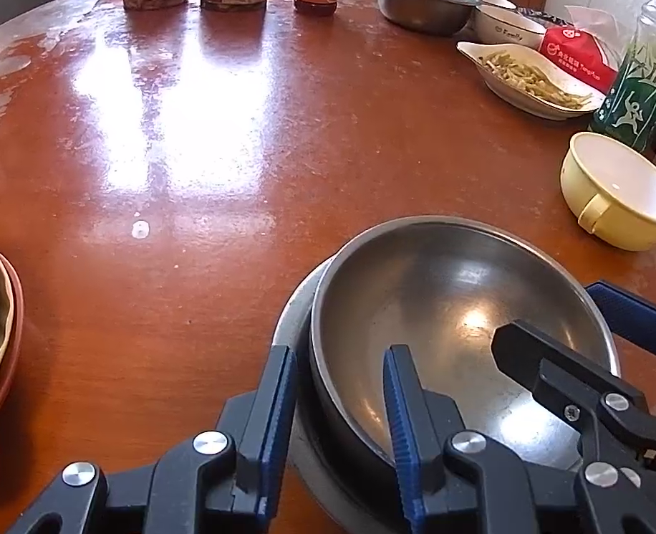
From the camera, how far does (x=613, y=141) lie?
31.5 centimetres

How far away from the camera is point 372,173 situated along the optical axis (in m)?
0.302

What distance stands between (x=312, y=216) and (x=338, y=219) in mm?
16

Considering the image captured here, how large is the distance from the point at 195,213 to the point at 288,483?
0.161 m

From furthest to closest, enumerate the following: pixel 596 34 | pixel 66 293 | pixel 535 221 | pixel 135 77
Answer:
1. pixel 596 34
2. pixel 135 77
3. pixel 535 221
4. pixel 66 293

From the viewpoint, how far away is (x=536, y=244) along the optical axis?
0.278m

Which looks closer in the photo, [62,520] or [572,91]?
[62,520]

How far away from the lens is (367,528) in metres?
0.115

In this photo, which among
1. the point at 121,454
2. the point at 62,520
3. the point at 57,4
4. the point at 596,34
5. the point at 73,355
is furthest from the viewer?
the point at 57,4

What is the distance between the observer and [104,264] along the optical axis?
21.6 cm

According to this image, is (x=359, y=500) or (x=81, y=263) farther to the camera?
(x=81, y=263)

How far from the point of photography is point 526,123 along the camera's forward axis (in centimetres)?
40.3

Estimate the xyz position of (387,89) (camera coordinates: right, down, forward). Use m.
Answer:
(0.057, -0.171, 0.400)

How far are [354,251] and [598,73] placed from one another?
480 mm

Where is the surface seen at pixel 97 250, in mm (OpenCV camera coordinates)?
(-129, -8, 221)

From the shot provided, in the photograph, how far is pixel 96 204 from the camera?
0.244m

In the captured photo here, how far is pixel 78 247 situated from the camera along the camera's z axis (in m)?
0.220

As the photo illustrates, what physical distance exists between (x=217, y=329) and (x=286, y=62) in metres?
0.318

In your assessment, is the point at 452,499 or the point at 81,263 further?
the point at 81,263

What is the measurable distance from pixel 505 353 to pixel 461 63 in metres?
0.469

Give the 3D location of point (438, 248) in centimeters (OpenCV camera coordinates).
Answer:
(4.7, -0.8, 18.2)

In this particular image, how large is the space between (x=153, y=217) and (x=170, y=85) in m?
0.176

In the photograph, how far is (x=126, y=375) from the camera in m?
0.179
